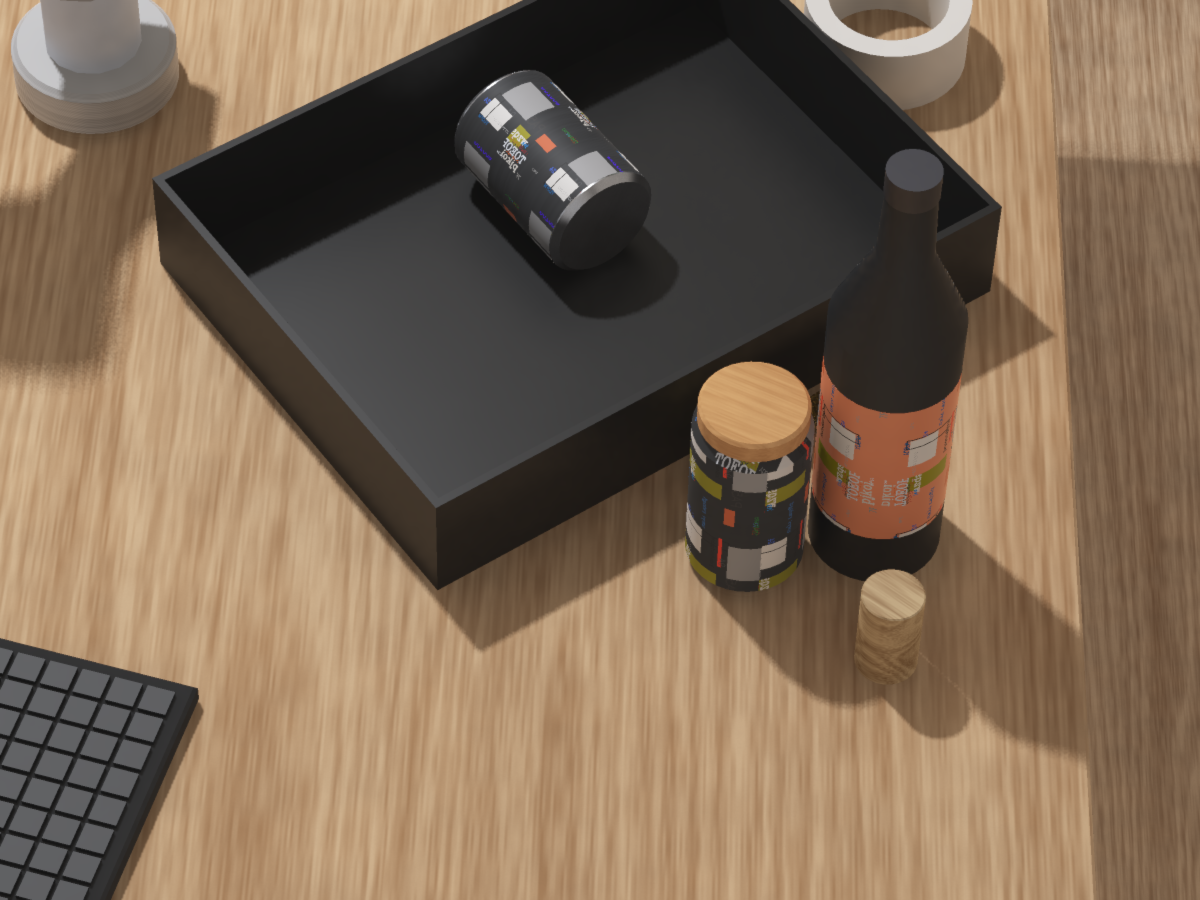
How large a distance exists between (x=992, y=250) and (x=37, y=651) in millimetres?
615

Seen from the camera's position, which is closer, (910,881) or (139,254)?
(910,881)

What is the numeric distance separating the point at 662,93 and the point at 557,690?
463 millimetres

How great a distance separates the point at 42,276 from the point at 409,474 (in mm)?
319

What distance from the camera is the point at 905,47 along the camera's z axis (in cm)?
253.2

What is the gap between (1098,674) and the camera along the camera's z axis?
3.241 m

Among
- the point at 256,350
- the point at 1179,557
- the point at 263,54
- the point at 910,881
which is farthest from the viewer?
the point at 1179,557

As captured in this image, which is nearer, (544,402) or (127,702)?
(127,702)

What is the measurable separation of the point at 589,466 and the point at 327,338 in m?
0.202

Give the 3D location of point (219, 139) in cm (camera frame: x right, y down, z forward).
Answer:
(-23.5, -19.2, 253.8)

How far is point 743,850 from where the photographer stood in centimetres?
221.3

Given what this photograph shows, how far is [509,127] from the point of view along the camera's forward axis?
8.038 ft

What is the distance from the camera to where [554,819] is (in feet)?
7.295

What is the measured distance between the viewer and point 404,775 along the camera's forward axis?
2.240 metres

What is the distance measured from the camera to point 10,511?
7.712 ft

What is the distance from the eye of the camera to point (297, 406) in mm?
2380

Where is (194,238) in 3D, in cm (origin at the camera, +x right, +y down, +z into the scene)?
(-23.7, -12.4, 240.0)

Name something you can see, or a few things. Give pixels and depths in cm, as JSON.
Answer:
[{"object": "can", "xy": [552, 170], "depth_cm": 242.8}]
